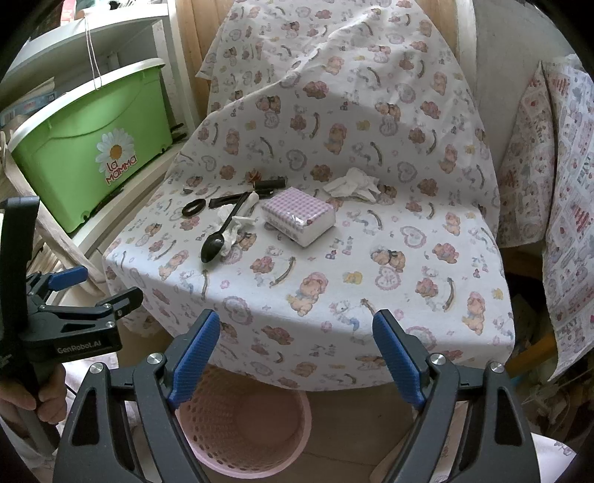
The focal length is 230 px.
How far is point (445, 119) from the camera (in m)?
0.238
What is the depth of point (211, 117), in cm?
31.6
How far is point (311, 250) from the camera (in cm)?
24.3
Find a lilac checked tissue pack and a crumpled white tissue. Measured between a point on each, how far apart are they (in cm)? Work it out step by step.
Lilac checked tissue pack: pixel (298, 217), depth ≈ 23.6 cm
Crumpled white tissue: pixel (234, 226), depth ≈ 26.6 cm
Offset in the image plane ≈ 7.7 cm
Depth offset = 26.6 - 23.6 = 3.0 cm
Distance = √(offset in the image plane² + depth offset²) = √(7.7² + 3.0²) = 8.3 cm
